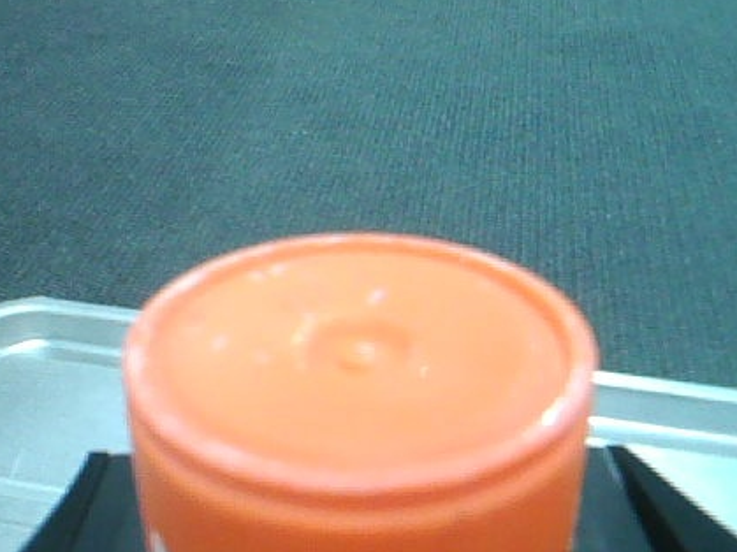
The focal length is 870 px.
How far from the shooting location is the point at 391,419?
7.2cm

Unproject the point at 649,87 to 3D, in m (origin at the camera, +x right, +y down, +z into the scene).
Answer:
(0.100, -0.067, 0.312)

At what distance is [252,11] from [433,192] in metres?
0.16

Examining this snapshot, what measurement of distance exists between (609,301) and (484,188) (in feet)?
0.18

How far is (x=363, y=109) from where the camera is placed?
0.957ft

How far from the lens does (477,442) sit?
0.07 metres

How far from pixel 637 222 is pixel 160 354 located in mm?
189

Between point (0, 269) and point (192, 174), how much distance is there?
0.06m

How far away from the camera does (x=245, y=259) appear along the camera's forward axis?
9.3 centimetres

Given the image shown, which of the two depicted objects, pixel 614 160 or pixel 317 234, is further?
pixel 614 160

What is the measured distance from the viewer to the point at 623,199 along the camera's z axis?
251 mm

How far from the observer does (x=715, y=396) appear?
17.8cm

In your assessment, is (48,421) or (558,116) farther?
(558,116)

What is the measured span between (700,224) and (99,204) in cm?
16.6

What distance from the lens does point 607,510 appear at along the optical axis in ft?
0.31

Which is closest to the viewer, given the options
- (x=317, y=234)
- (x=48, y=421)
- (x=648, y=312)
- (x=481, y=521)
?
(x=481, y=521)

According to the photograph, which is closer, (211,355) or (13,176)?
(211,355)

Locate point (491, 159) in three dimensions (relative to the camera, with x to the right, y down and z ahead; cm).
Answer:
(3.8, -3.6, 26.7)

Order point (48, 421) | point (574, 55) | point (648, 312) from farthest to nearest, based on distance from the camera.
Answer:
point (574, 55), point (648, 312), point (48, 421)

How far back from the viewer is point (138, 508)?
0.09m

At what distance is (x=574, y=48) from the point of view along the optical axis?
1.110ft

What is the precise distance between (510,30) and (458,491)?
1.024ft

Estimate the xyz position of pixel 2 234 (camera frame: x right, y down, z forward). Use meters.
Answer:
(-0.096, -0.011, 0.226)
